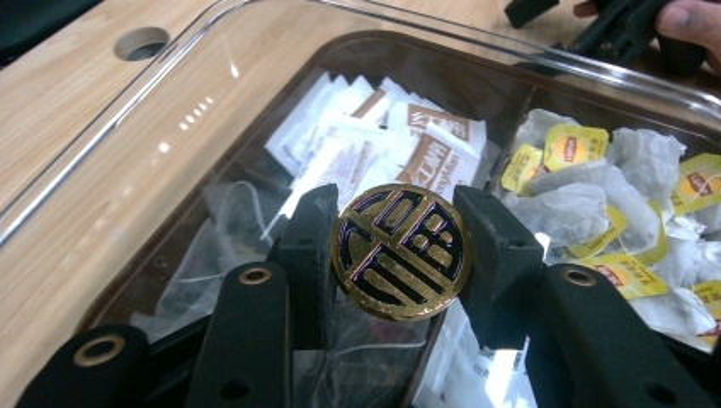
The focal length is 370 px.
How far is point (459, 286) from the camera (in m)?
0.088
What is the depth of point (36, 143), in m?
0.275
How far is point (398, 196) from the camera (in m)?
0.102
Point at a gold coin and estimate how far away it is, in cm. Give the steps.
Pixel: (402, 259)
Edges: (351, 202), (450, 301)
Apparent size = √((450 - 351)² + (301 - 202)²) = 140 px
Physical size ≈ 3.6 cm
Depth = focal length × physical size / apparent size = 370 × 3.6 / 140 = 9.5 cm
